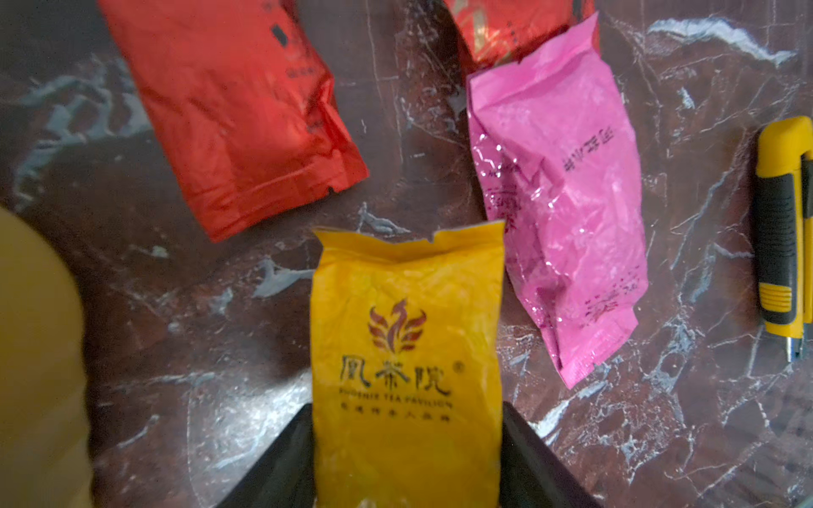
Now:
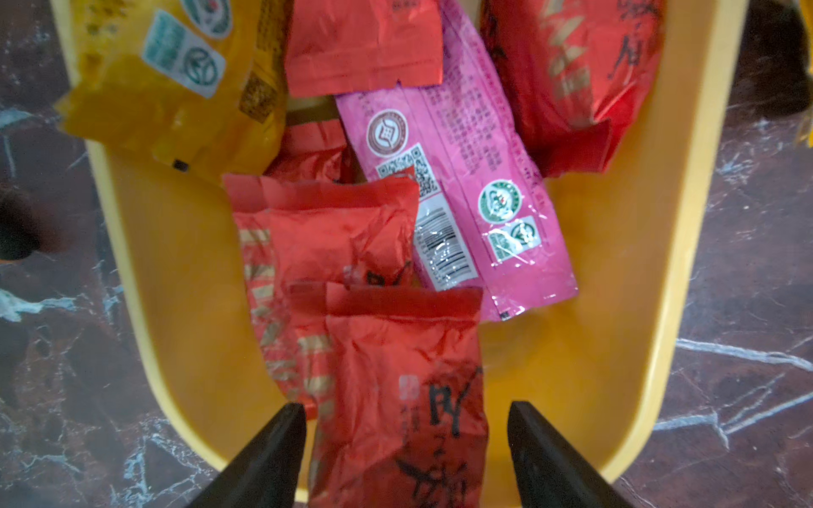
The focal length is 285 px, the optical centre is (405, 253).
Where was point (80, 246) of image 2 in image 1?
out of view
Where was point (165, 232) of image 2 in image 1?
out of view
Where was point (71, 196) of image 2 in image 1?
out of view
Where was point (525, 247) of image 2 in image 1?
out of view
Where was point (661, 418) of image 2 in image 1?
out of view
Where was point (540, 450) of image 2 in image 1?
on the gripper
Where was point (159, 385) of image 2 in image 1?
out of view
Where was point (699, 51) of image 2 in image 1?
out of view
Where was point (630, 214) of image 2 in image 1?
out of view
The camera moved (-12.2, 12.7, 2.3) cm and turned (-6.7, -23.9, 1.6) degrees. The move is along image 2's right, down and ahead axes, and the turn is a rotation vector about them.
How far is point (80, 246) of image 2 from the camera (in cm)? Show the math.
Match in image 1: out of view, so can't triangulate
Depth ≈ 17.2 cm
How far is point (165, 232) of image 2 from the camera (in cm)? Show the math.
Match in image 1: out of view, so can't triangulate
Depth ≈ 10.0 cm
